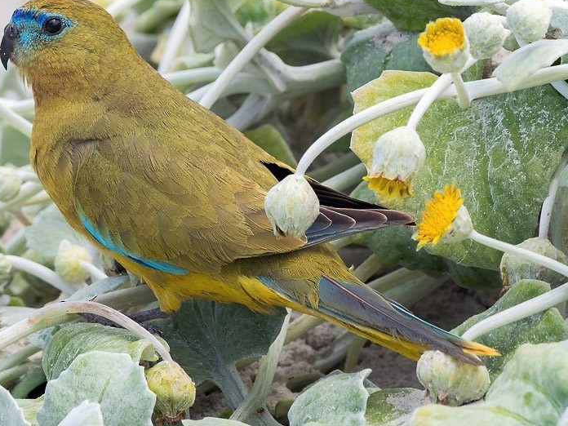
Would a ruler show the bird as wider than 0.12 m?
No
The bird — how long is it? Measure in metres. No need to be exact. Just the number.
0.21
